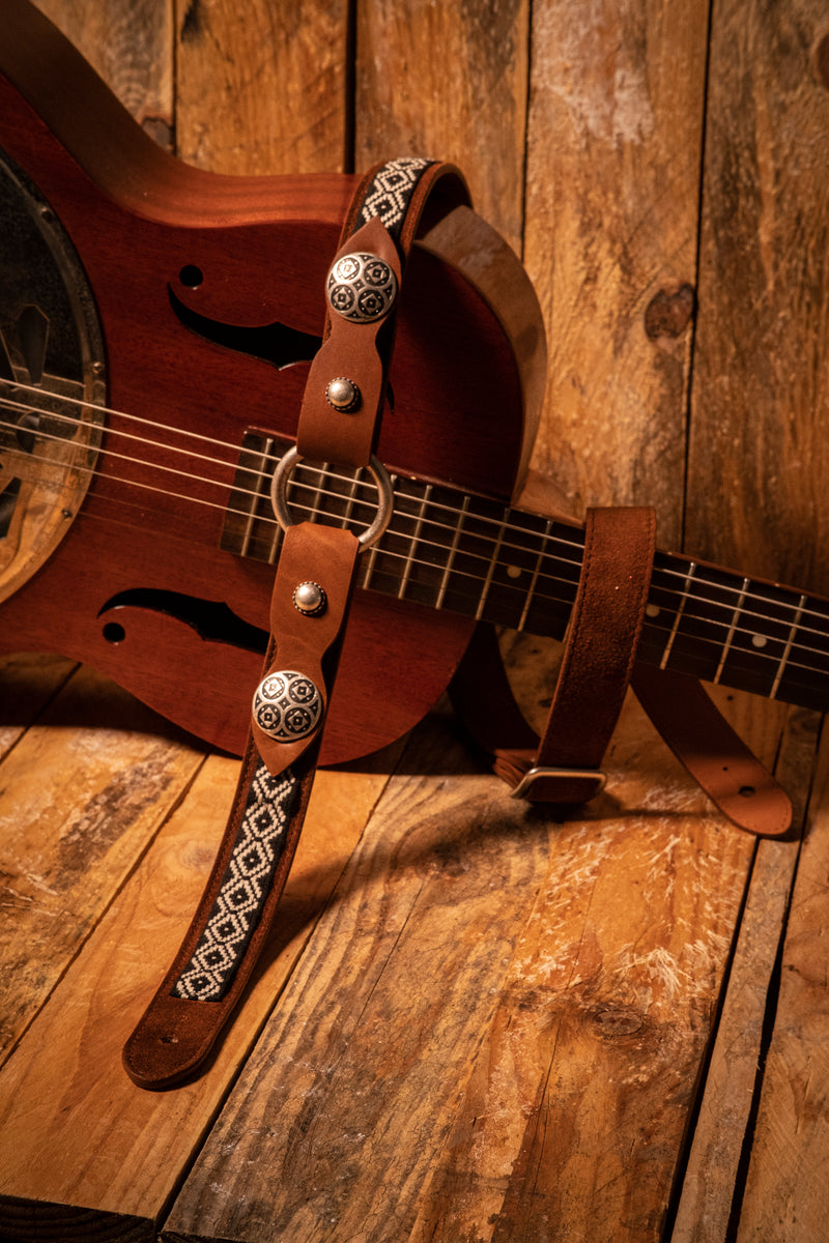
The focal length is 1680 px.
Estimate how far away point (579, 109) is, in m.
0.89
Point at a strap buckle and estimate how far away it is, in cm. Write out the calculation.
Location: (560, 777)
Endpoints: (515, 787), (606, 779)
Apparent span = sqrt((606 - 515)**2 + (787 - 779)**2) = 91 px
Actual span ~ 4.4 cm
Depth = focal length * actual span / apparent span = 1680 * 4.4 / 91 = 81.2 cm
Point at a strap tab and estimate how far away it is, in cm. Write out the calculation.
Location: (712, 751)
Endpoints: (640, 665), (783, 834)
Apparent span = sqrt((783 - 640)**2 + (834 - 665)**2) = 221 px
Actual span ~ 10.8 cm
Depth = focal length * actual span / apparent span = 1680 * 10.8 / 221 = 82.1 cm
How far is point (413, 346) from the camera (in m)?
0.79
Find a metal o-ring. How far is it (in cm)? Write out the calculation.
Location: (378, 483)
Endpoints: (272, 483), (393, 509)
Apparent span = sqrt((393 - 272)**2 + (509 - 483)**2) = 124 px
Actual span ~ 5.4 cm
Depth = focal length * actual span / apparent span = 1680 * 5.4 / 124 = 73.2 cm
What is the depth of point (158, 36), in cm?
91.9
